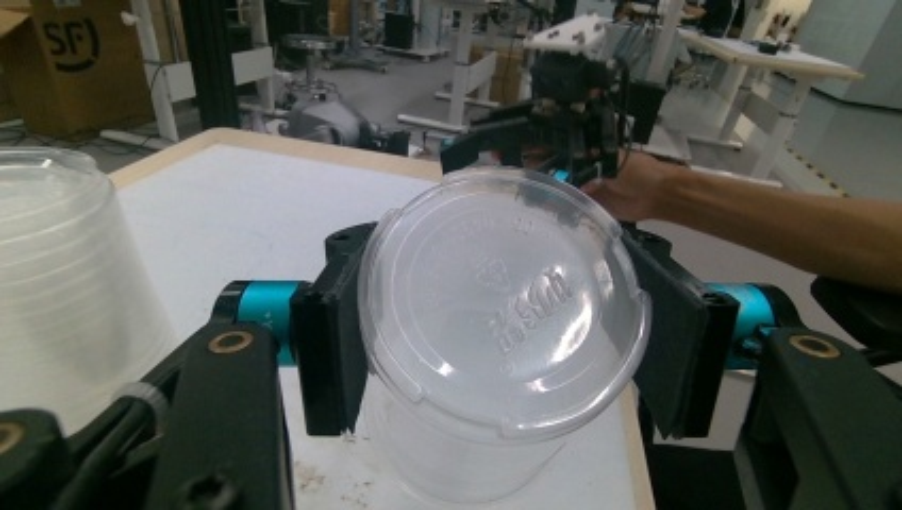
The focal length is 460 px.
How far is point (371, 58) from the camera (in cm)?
401.9
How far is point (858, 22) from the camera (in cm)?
393.5
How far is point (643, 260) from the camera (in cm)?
9.4
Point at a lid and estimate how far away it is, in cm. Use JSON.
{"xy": [505, 302], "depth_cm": 9.3}
